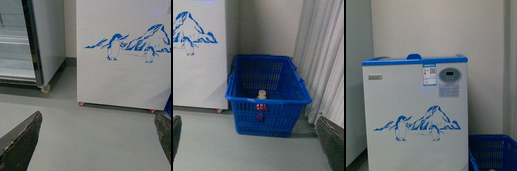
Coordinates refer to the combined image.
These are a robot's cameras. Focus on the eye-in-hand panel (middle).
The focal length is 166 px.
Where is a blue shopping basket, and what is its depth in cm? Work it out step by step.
Pixel: (280, 116)
Edges: (226, 92), (311, 98)
Size in pixels = sqrt((311 - 226)^2 + (98 - 92)^2) = 85 px
True size: about 33.1 cm
Depth = focal length * true size / size in pixels = 166 * 33.1 / 85 = 64.6 cm
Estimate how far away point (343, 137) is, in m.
0.080
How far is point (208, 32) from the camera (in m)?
0.677
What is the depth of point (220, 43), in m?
0.698
